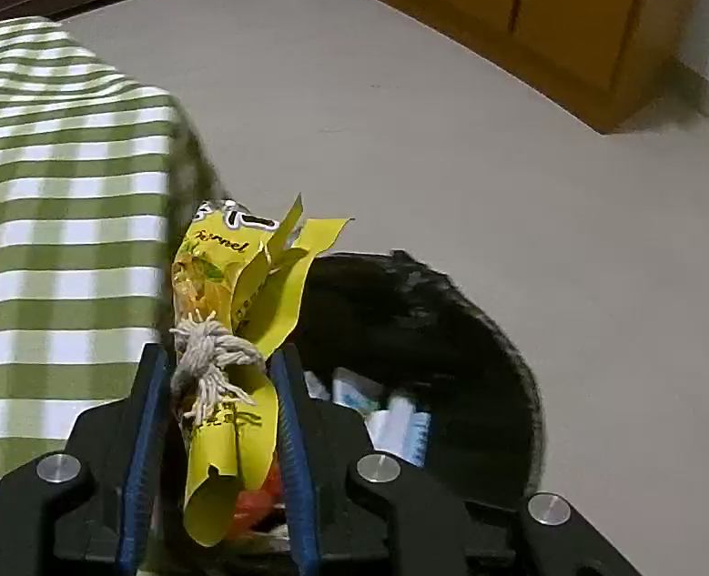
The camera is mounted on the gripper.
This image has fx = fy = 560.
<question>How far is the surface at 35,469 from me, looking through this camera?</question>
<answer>about 7.0 cm</answer>
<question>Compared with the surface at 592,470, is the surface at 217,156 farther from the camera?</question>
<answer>yes</answer>
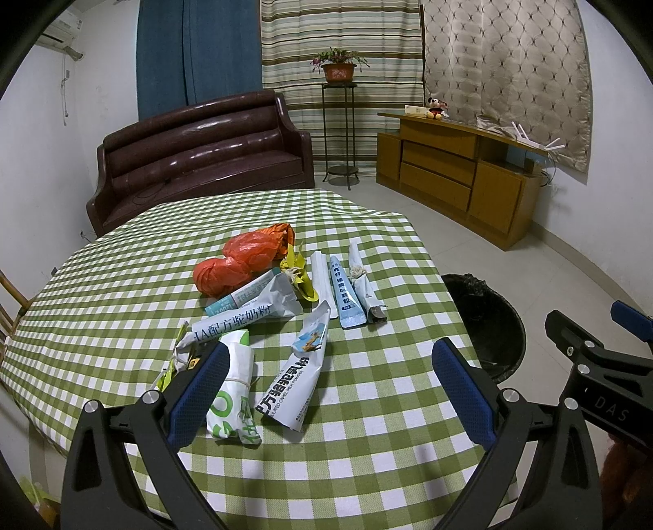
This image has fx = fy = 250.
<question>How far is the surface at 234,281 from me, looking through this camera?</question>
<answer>about 23.4 cm</answer>
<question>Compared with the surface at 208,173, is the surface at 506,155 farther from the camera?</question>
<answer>no</answer>
